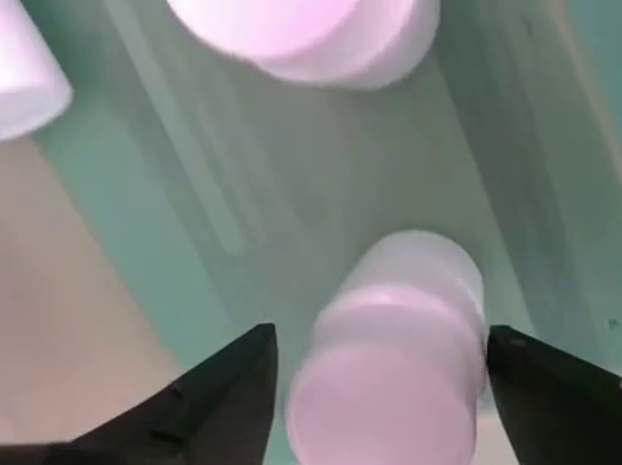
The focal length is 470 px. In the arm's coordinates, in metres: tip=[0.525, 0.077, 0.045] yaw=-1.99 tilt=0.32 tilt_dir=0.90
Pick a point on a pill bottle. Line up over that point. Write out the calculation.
Pill bottle: pixel (389, 368)
Spot straight below the gripper: (391, 341)
Offset right in the image ≈ 0.006 m
Offset up in the image ≈ 0.008 m (measured in the arm's xy plane; from this camera angle, the point appears below the landing spot)
Image right, in the arm's axes = (cos(yaw), sin(yaw)) = (cos(-1.99), sin(-1.99)) = (-0.407, -0.913)
Image up, in the arm's axes = (-sin(yaw), cos(yaw)) = (0.913, -0.407)
Move = offset right * image right + offset up * image up = 0.006 * (-0.407, -0.913) + 0.008 * (0.913, -0.407) = (0.005, -0.009) m
Goal = tip + move = (0.525, 0.077) + (0.005, -0.009) = (0.530, 0.068) m
Distance to move = sqrt(0.005^2 + (-0.009)^2) = 0.010 m
Lined up to begin with (within 0.02 m)? 0.010 < 0.02, so yes
